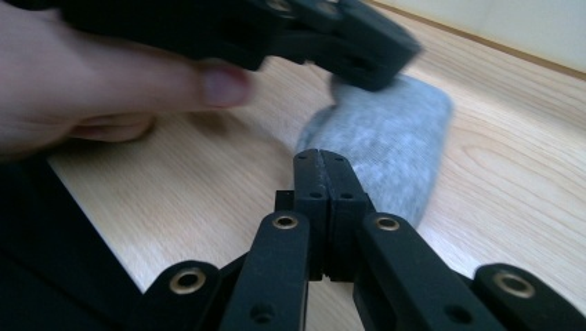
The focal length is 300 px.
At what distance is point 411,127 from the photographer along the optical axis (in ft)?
0.376

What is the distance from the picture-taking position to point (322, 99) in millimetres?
163

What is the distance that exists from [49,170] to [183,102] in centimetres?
10.2

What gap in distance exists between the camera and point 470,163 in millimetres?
135

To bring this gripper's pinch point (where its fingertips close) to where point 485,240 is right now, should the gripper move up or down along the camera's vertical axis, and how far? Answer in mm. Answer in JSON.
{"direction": "down", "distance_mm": 23}

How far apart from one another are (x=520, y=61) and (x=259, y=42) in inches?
6.58

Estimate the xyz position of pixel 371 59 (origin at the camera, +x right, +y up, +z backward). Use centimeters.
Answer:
(2.9, 3.9, -11.0)

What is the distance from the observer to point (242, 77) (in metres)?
0.097

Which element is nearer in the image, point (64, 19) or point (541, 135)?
point (64, 19)

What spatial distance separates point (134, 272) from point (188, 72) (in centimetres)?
8.1

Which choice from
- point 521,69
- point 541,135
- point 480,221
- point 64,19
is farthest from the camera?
point 521,69

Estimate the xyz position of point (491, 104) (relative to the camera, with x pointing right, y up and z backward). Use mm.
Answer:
(103, 32, -154)

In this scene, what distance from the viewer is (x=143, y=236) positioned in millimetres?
124

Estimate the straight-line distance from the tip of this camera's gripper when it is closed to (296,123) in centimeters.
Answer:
5.1

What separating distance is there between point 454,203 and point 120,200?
0.145 meters

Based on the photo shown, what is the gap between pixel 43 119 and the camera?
0.297 feet

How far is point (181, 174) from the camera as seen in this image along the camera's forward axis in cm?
14.1

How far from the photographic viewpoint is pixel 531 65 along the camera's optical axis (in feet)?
0.551

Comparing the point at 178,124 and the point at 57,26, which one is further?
the point at 178,124

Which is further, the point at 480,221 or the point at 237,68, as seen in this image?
the point at 480,221

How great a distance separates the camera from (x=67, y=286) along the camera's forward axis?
116mm

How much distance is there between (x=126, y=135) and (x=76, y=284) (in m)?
0.063

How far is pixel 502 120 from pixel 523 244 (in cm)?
6.5

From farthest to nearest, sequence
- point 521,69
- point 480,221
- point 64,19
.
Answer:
point 521,69 → point 480,221 → point 64,19

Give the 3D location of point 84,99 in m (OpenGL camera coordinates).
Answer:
(-0.060, 0.019, -0.087)

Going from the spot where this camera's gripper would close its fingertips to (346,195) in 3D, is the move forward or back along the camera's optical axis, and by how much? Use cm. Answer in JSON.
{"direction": "back", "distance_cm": 4.1}

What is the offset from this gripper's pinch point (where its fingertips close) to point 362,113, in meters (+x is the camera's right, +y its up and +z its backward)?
(0.019, 0.027, -0.005)
